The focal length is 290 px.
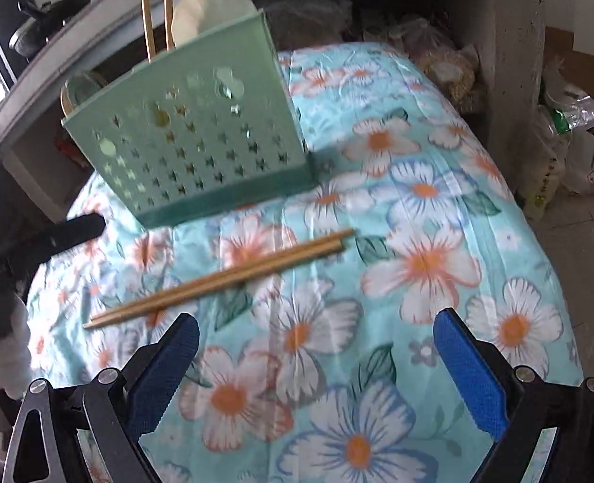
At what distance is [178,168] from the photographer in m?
0.219

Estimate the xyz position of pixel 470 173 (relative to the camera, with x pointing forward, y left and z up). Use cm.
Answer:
(18.7, -12.9, 5.1)

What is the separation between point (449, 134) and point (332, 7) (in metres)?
0.400

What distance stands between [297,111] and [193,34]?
15.1 cm

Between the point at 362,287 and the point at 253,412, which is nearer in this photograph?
the point at 253,412

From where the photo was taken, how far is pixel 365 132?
241 mm

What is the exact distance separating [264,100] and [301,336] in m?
0.152

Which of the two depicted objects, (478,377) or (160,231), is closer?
(478,377)

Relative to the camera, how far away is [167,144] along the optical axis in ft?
0.658

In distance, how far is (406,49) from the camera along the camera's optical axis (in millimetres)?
537

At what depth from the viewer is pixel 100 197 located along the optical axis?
0.314 metres

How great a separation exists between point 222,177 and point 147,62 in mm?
113

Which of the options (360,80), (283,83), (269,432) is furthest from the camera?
(360,80)

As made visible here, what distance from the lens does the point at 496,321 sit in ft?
0.423

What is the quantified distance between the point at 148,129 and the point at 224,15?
0.344 feet

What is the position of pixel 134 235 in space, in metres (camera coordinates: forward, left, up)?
(0.259, 0.163, 0.005)

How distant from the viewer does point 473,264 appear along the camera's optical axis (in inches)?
5.98

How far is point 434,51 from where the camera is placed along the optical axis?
0.469 metres

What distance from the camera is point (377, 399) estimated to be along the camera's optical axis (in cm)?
12.7

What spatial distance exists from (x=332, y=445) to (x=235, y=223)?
168mm

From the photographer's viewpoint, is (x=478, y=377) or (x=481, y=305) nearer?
(x=478, y=377)

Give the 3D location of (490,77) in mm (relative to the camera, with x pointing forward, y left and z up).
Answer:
(432, -394, 338)

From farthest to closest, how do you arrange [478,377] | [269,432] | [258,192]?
[258,192], [269,432], [478,377]
